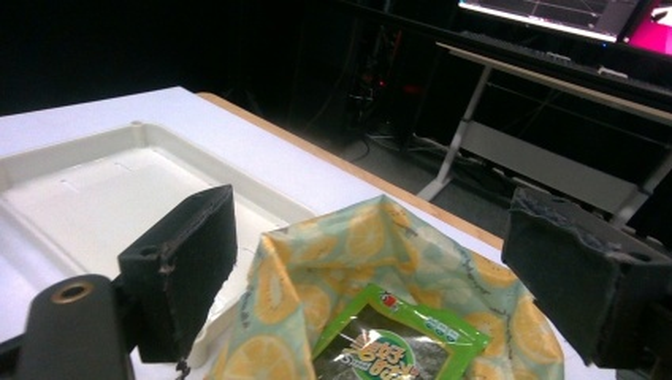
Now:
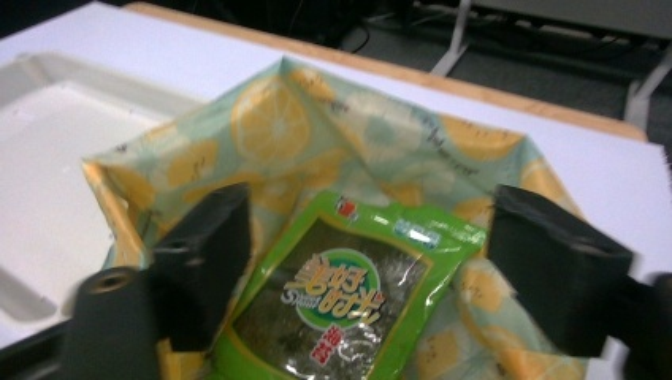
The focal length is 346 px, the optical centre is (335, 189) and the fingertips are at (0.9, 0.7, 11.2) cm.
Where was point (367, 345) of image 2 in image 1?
out of view
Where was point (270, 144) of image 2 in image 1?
[361, 246]
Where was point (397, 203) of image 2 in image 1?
[422, 304]
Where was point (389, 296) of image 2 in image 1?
[421, 371]
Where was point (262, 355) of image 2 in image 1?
out of view
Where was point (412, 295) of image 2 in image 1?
[439, 373]
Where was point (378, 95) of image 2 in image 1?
[437, 231]
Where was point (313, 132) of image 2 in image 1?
[384, 243]
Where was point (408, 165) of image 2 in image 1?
[442, 279]
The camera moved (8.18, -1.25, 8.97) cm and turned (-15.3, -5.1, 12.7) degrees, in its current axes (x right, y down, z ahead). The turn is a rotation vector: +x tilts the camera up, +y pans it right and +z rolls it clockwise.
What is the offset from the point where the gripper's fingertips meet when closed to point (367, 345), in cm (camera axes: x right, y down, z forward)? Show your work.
In image 1: out of view, so can't triangulate
Depth: about 17.5 cm
Right of the camera = (x - centre x) * depth / focal length = (367 - 335) * 17.5 / 346 = 1.6 cm
Down from the camera = (y - centre y) * depth / focal length = (345 - 189) * 17.5 / 346 = 7.9 cm
Offset = (right, down, depth) - fingertips = (1.6, 7.9, 17.5) - (0.9, 0.7, 11.2) = (0.7, 7.2, 6.3) cm
Would the fingertips close on that exact spot? no
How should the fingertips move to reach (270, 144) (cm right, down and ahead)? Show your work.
In image 1: (361, 246)
Lens distortion: small
With the camera's turn undone = (361, 246) rotated by (15.3, 5.1, -12.7) degrees = (394, 143)
Shift in x = 394 - 270 = 124 px
Pixels from centre = 394 - 335 = 59 px
Depth = (focal length * move right - pixels from centre * move ahead) / shift = (346 * 8.18 - 59 * 8.97) / 124 = (2830.28 - 529.23) / 124 = 2301.05 / 124 = 18.6 cm
Right of the camera = (x - centre x) * depth / focal length = (270 - 335) * 18.6 / 346 = -3.5 cm
Down from the camera = (y - centre y) * depth / focal length = (144 - 189) * 18.6 / 346 = -2.4 cm
Offset = (right, down, depth) - fingertips = (-3.5, -2.4, 18.6) - (0.9, 0.7, 11.2) = (-4.4, -3.1, 7.4) cm
Would the fingertips close on that exact spot? no
